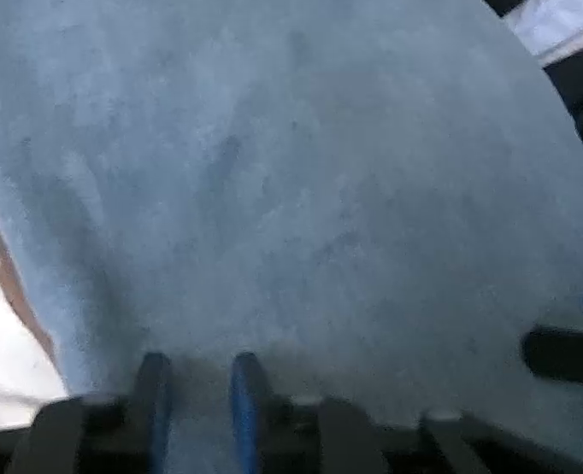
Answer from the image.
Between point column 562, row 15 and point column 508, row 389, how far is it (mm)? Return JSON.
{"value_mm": 219}

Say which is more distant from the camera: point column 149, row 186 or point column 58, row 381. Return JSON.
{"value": "point column 58, row 381"}

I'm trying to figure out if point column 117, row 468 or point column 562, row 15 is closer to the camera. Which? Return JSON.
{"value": "point column 117, row 468"}

